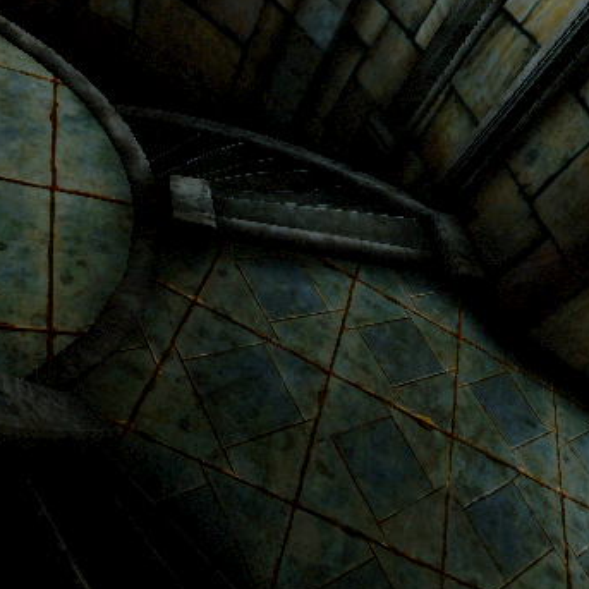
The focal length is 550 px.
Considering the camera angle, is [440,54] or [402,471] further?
[440,54]

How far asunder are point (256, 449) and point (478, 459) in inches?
62.8

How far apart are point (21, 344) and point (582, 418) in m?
4.07

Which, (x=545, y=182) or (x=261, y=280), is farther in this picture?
(x=545, y=182)

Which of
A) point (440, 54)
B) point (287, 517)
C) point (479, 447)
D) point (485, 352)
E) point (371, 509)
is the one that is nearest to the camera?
point (287, 517)

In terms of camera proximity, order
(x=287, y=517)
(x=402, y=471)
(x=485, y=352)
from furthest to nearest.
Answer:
(x=485, y=352) → (x=402, y=471) → (x=287, y=517)

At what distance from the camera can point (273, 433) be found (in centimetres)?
295

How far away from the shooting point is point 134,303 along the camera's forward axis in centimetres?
306

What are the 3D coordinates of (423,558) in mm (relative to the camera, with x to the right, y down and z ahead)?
(715, 1473, 2856)

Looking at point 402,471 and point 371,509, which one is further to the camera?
point 402,471

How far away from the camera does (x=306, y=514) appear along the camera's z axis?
272cm

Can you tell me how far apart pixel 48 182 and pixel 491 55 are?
11.3ft

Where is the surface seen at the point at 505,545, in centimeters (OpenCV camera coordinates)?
(129, 154, 317)

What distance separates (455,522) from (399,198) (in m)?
2.93

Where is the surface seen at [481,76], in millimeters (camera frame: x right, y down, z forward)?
(1493, -1685, 4708)

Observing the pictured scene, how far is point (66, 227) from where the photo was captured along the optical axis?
3215 millimetres

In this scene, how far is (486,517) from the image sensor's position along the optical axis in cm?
324

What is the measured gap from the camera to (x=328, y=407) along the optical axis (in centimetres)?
323

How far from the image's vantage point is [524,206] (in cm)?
427

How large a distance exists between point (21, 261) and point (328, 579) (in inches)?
89.8

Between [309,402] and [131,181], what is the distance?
5.96 feet

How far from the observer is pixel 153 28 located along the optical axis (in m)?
6.63

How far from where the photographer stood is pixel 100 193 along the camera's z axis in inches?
138
